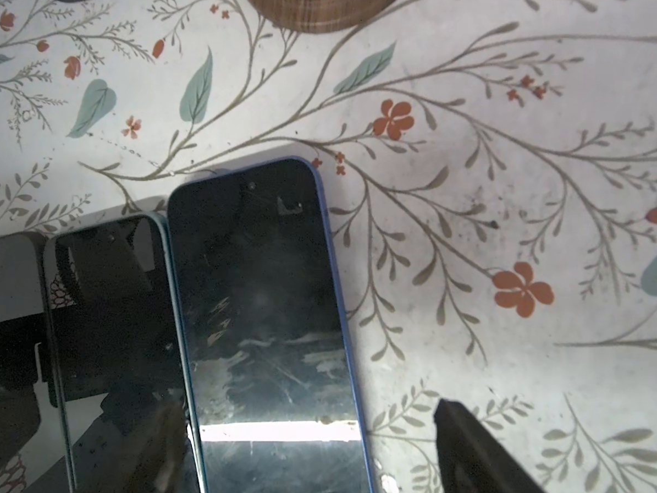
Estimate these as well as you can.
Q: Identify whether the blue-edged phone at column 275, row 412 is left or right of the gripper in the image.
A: Left.
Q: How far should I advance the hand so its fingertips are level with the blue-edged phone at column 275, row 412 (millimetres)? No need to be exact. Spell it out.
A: Thirty-nine millimetres.
